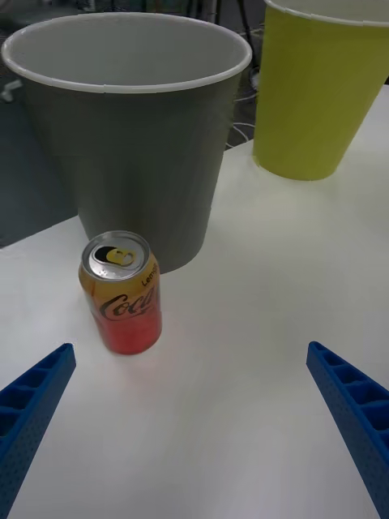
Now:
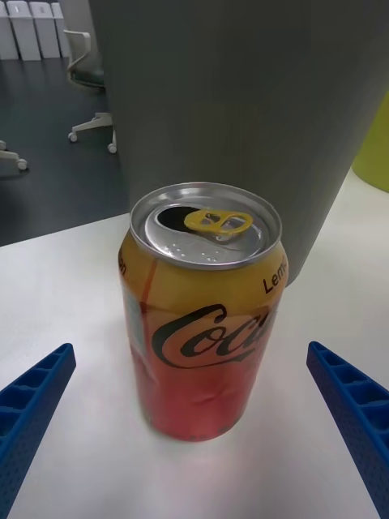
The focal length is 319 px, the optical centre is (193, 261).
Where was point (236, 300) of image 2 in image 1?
[130, 291]
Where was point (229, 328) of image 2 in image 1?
[130, 302]
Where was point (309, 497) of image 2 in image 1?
[193, 371]
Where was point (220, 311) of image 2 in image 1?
[124, 297]
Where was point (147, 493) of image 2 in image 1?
[112, 381]
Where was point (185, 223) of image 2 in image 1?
[107, 258]
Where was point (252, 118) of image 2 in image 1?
[141, 185]
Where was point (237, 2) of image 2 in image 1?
[118, 142]
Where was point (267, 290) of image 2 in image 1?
[144, 285]
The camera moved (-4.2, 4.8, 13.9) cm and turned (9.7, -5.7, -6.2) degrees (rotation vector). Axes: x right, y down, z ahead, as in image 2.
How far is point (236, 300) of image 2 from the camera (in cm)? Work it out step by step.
Same point in image 1: (130, 291)
Lens distortion: small
Corrected for the turn = (130, 291) rotated by (-9.7, 5.7, 6.2) degrees = (155, 340)
Shift in x = 155 - 236 = -81 px
Pixels from centre = 155 - 193 = -38 px
Depth = (focal length * move right - pixels from centre * move ahead) / shift = (319 * (-4.2) - (-38) * 13.9) / (-81) = (-1339.8 - (-528.2)) / (-81) = -811.6 / (-81) = 10.0 cm
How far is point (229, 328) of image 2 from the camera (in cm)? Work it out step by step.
Same point in image 1: (130, 302)
Lens distortion: small
Corrected for the turn = (130, 302) rotated by (-9.7, 5.7, 6.2) degrees = (154, 352)
Shift in x = 154 - 229 = -75 px
Pixels from centre = 154 - 193 = -39 px
Depth = (focal length * move right - pixels from centre * move ahead) / shift = (319 * (-4.2) - (-39) * 13.9) / (-75) = (-1339.8 - (-542.1)) / (-75) = -797.7 / (-75) = 10.6 cm
